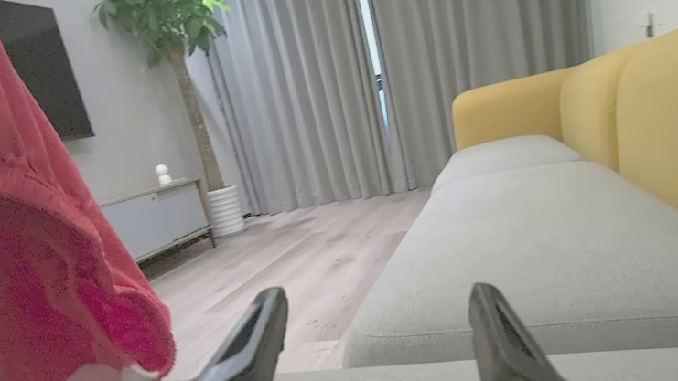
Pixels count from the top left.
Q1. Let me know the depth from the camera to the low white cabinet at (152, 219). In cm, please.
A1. 267.0 centimeters

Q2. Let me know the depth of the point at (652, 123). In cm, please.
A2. 101.9 centimeters

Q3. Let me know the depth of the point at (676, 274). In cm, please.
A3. 51.0 centimeters

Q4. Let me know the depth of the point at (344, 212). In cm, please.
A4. 335.6 centimeters

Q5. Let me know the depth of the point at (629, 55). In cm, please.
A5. 134.6 centimeters

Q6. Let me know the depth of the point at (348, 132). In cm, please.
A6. 378.8 centimeters

